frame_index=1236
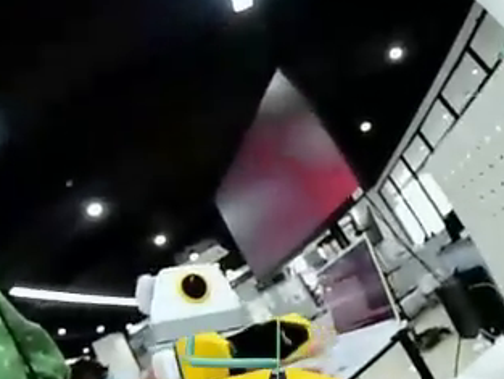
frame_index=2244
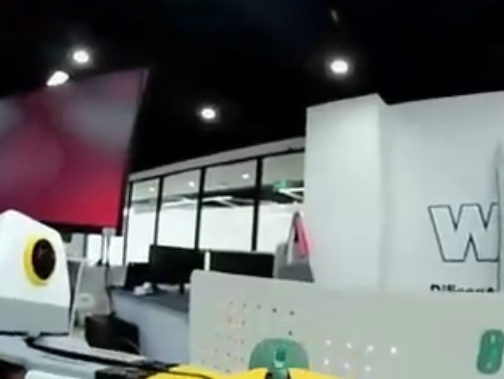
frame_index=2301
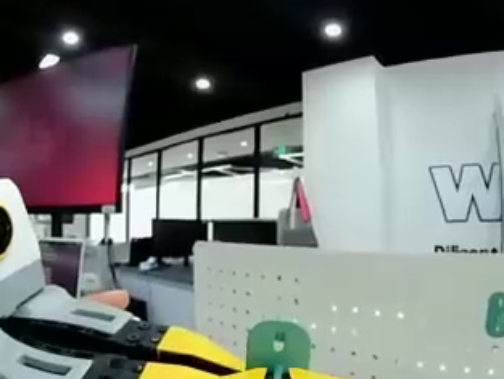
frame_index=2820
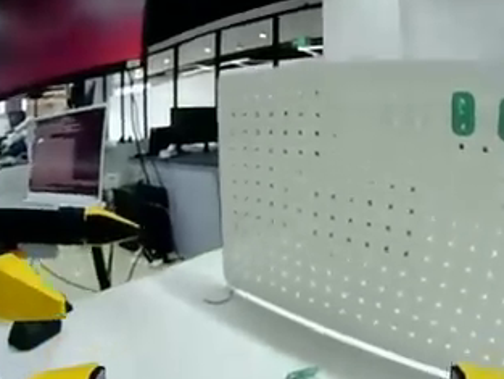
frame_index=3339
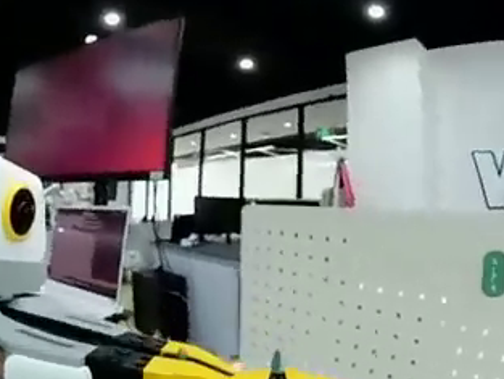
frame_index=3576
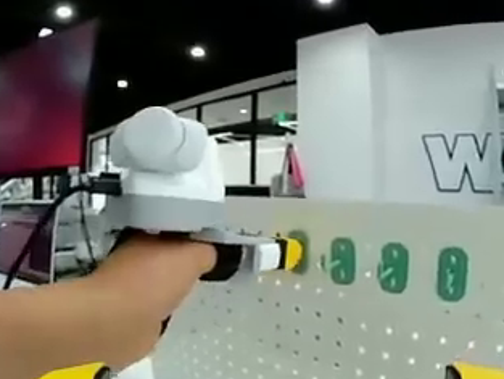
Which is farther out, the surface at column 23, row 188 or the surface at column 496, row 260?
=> the surface at column 23, row 188
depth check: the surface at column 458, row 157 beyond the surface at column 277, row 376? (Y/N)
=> Y
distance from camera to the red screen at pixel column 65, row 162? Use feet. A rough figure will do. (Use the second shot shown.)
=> 2 feet
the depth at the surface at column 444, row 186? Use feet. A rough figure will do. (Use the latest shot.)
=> 8 feet
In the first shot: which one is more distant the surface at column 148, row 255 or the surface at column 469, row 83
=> the surface at column 148, row 255
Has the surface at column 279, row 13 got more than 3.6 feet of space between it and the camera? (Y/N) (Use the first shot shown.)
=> Y
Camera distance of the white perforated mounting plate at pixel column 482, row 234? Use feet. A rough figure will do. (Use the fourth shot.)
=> 1 foot
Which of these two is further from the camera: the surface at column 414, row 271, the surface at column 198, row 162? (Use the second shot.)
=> the surface at column 198, row 162
